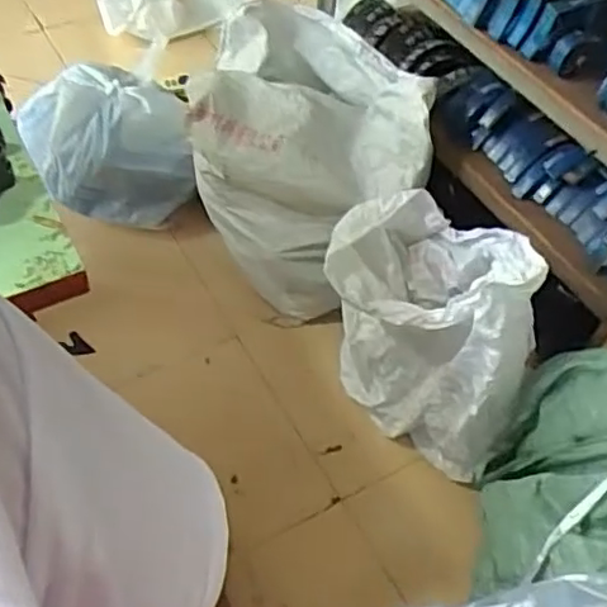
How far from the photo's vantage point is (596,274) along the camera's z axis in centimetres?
151.1

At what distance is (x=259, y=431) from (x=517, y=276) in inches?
29.16

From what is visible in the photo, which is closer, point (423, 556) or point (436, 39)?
point (423, 556)

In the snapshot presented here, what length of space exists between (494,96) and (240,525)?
3.563ft

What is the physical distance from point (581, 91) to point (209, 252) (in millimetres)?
955

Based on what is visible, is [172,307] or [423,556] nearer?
[423,556]

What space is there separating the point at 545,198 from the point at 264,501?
2.896ft

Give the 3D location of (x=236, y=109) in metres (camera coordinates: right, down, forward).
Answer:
(-0.151, -0.434, 1.676)

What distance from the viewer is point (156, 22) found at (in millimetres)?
2203

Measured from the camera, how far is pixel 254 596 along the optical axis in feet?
4.808

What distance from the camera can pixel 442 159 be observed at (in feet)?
5.605

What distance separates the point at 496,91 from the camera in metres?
1.680

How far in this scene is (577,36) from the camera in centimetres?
141.3

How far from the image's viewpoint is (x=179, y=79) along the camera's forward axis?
2147 millimetres

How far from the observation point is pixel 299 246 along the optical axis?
1.737 meters

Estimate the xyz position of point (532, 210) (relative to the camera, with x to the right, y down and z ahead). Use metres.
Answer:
(0.490, -0.198, 1.613)

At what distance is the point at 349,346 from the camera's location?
67.84 inches

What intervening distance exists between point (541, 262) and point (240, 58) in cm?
87.9

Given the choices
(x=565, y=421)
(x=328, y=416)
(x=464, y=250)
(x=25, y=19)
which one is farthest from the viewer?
(x=25, y=19)

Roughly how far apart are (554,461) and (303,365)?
2.103ft

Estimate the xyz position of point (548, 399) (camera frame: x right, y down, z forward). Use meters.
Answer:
(0.457, 0.180, 1.408)

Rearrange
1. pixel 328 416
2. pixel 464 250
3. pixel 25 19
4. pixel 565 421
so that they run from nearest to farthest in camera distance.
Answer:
pixel 565 421 → pixel 464 250 → pixel 328 416 → pixel 25 19

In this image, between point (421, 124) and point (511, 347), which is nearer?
point (511, 347)
